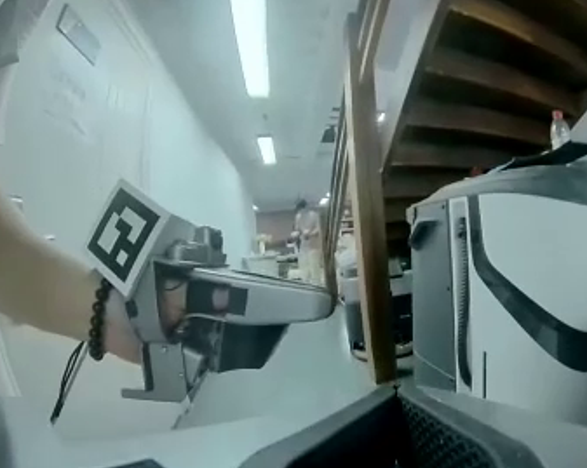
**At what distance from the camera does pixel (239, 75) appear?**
Somewhere near 94.8 inches.

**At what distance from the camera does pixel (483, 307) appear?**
Somewhere near 20.6 inches.

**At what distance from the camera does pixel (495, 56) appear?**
Somewhere near 35.5 inches.

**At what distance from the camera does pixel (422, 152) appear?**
Somewhere near 53.5 inches.

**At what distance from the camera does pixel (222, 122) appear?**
Somewhere near 124.8 inches.

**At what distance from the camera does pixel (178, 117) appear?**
Somewhere near 89.9 inches.

